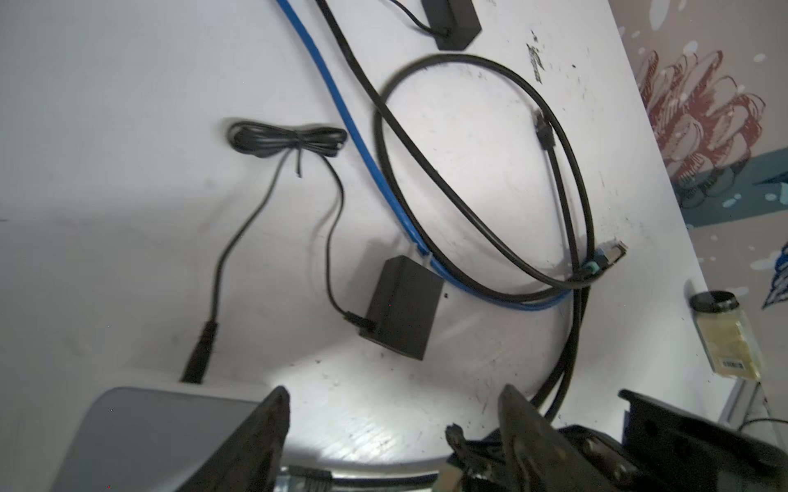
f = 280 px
In the gripper's forward direction, the gap from the tips to the black adapter measures 6 cm.
To line up with the loose teal-booted plug, the gripper must shift right.
